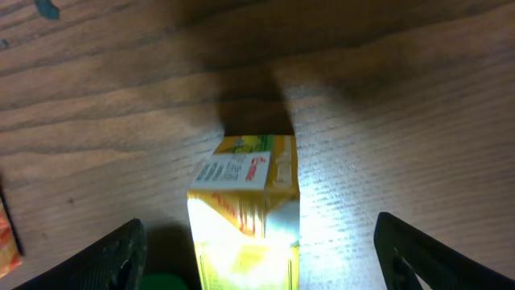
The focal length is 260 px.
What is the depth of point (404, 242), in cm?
7.7
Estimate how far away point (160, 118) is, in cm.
13.8
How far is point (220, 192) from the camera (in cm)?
8.6
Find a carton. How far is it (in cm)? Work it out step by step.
Location: (244, 194)
Opposite edges: (189, 212), (298, 212)
Span in the image = 298 - 189 = 109 px
Real span ≈ 3.7 cm
Distance from the camera = focal length · real span / span in the image = 260 · 3.7 / 109 = 8.8 cm
